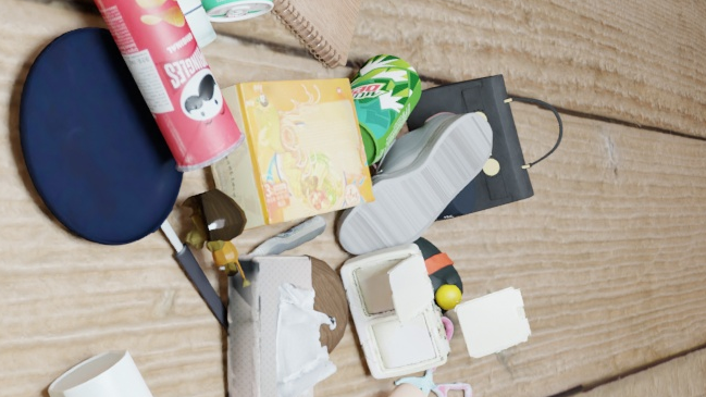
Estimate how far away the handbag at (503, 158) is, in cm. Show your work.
Edges: (439, 219), (559, 113)
Physical size ≈ 21.1 cm
Size in the image = √((559 − 439)² + (219 − 113)²) = 160 px
Focal length ≈ 1000 px
Distance from the camera = focal length × physical size ÷ size in the image = 1000 × 21.1 ÷ 160 = 131.9 cm
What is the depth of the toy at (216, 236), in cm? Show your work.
Edges: (188, 197), (244, 287)
Physical size ≈ 10.1 cm
Size in the image = √((244 − 188)² + (287 − 197)²) = 106 px
Distance from the camera = focal length × physical size ÷ size in the image = 1000 × 10.1 ÷ 106 = 95.3 cm
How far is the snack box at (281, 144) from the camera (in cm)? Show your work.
Edges: (209, 167), (368, 168)
Physical size ≈ 16.9 cm
Size in the image = √((368 − 209)² + (168 − 167)²) = 159 px
Distance from the camera = focal length × physical size ÷ size in the image = 1000 × 16.9 ÷ 159 = 106.3 cm
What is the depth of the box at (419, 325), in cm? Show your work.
Edges: (355, 332), (519, 290)
Physical size ≈ 18.7 cm
Size in the image = √((519 − 355)² + (332 − 290)²) = 169 px
Distance from the camera = focal length × physical size ÷ size in the image = 1000 × 18.7 ÷ 169 = 110.7 cm
